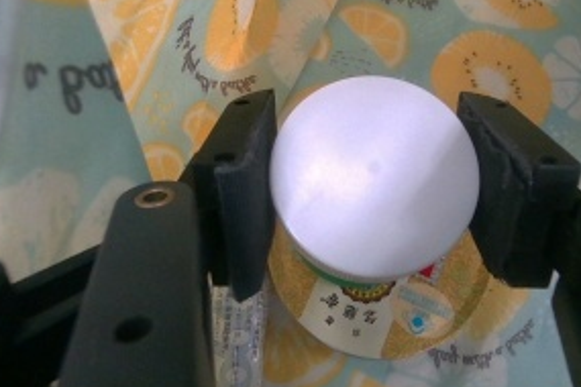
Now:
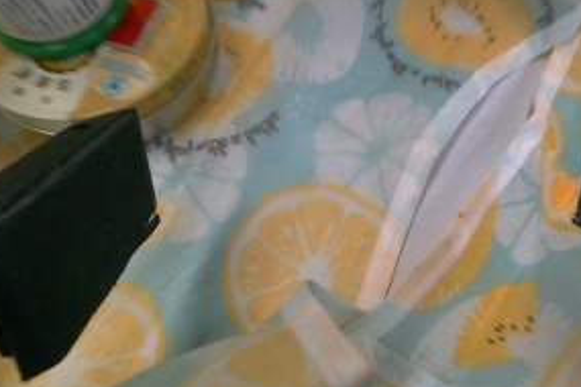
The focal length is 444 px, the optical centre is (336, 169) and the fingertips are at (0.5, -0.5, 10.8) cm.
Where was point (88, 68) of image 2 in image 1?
[391, 298]
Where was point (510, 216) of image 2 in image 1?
out of view
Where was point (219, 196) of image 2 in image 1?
out of view
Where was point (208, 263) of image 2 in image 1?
out of view
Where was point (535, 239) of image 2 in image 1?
out of view
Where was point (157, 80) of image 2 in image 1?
[456, 317]
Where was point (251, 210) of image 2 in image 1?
out of view
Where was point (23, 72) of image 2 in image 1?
[331, 299]
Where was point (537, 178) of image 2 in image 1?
out of view
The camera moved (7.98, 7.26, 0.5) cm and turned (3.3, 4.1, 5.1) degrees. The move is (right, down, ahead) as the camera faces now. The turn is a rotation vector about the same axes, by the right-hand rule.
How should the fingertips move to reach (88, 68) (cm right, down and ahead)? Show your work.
In image 1: (391, 298)
Lens distortion: small
Without the rotation = (391, 298) rotated by (-3.3, -4.1, -5.1) degrees = (372, 321)
Shift in x = 372 - 88 = 284 px
Pixels from centre = 372 - 336 = 36 px
Depth = (focal length × move right - pixels from centre × move ahead) / shift = (444 × 7.98 - 36 × 0.5) / 284 = (3543.12 - 18) / 284 = 3525.12 / 284 = 12.4 cm
Right of the camera = (x - centre x) × depth / focal length = (88 - 336) × 12.4 / 444 = -6.9 cm
Down from the camera = (y - centre y) × depth / focal length = (68 - 169) × 12.4 / 444 = -2.8 cm
Offset = (right, down, depth) - fingertips = (-6.9, -2.8, 12.4) - (0.5, -0.5, 10.8) = (-7.4, -2.3, 1.6) cm
Between the fingers? no
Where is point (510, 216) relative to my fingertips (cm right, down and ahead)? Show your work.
In image 1: out of view, so can't triangulate
Estimated depth ≈ 13.6 cm
Right of the camera = (x - centre x) × depth / focal length = (510 - 336) × 13.6 / 444 = 5.3 cm
Down from the camera = (y - centre y) × depth / focal length = (216 - 169) × 13.6 / 444 = 1.4 cm
Offset = (right, down, depth) - fingertips = (5.3, 1.4, 13.6) - (0.5, -0.5, 10.8) = (4.8, 1.9, 2.8) cm
Between the fingers? no
